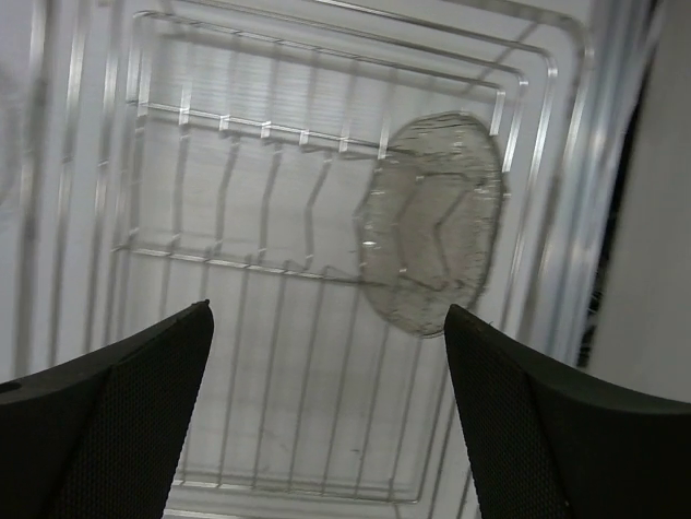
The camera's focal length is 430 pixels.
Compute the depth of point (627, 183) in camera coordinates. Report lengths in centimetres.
It's 42.7 centimetres away.
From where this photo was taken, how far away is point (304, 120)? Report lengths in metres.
The depth is 0.348 metres.
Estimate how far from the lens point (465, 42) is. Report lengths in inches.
It's about 13.8 inches away.
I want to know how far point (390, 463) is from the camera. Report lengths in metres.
0.400 metres.
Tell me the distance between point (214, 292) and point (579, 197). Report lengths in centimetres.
Approximately 34.5 centimetres.
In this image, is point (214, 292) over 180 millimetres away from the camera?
Yes.
